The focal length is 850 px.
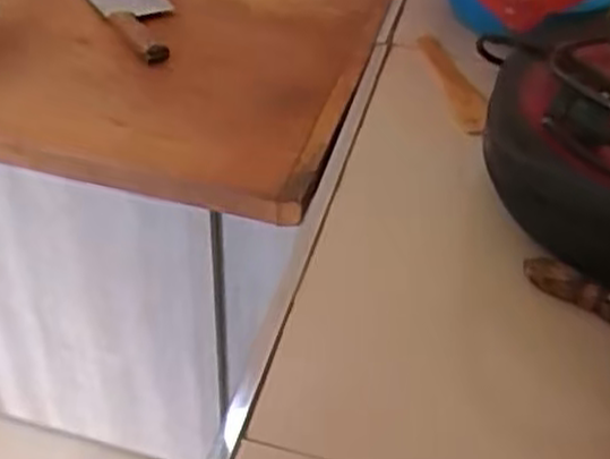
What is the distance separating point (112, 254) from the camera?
1.132 meters

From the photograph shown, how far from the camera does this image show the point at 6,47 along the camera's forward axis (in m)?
1.095

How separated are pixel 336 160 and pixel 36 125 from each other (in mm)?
324

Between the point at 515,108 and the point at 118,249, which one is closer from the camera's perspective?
the point at 515,108

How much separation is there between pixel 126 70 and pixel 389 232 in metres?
0.380

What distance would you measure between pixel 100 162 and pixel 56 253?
33.7 centimetres

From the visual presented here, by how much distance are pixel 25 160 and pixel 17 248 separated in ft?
1.072

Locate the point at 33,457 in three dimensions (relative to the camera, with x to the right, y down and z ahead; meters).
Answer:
(-0.466, 0.390, 1.495)

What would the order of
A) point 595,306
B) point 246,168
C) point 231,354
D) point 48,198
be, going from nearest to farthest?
1. point 595,306
2. point 246,168
3. point 48,198
4. point 231,354

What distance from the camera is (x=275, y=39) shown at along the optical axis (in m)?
1.176

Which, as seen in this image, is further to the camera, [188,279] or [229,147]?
[188,279]

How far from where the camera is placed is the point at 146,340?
49.07 inches

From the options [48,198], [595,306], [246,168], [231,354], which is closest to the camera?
[595,306]

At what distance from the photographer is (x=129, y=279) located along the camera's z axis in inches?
45.61

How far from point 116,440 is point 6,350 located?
0.760 feet

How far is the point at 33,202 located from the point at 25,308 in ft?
0.790

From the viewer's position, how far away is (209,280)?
43.28 inches

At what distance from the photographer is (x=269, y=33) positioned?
3.852ft

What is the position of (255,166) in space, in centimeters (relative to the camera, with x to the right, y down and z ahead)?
(-5.0, -6.4, 85.9)

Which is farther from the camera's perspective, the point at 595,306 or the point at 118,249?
the point at 118,249

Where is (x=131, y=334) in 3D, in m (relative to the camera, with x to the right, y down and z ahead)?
(-0.250, 0.152, 1.250)

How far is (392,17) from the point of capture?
102.9 centimetres

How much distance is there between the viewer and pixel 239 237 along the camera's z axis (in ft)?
3.610
